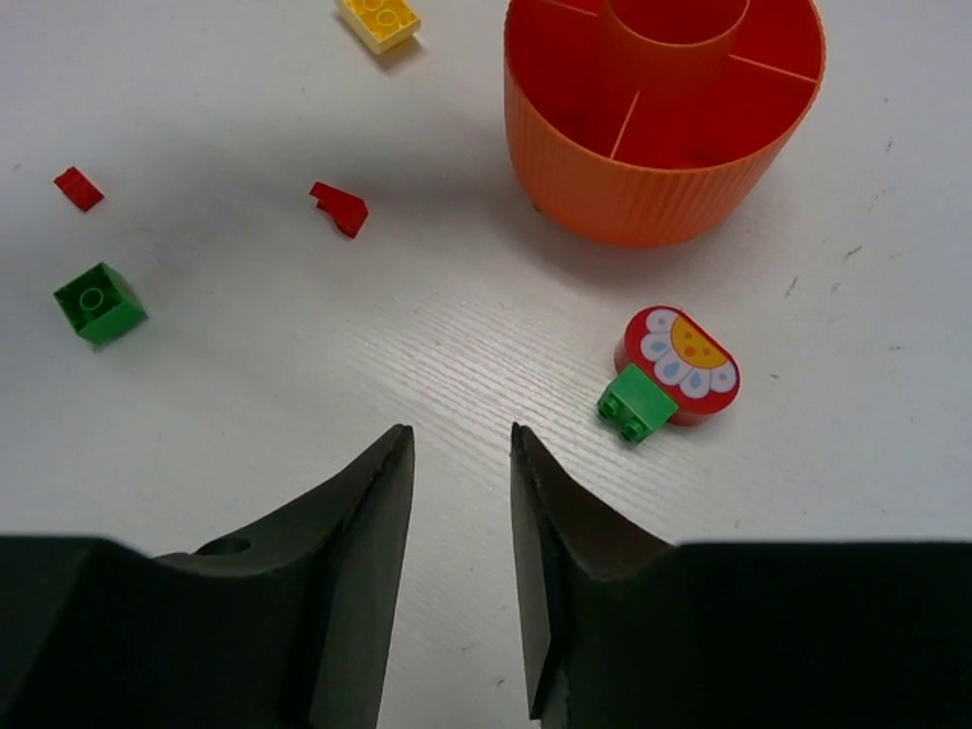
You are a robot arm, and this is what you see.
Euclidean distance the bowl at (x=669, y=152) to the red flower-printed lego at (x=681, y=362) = 0.114 m
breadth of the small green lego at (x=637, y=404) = 0.031 m
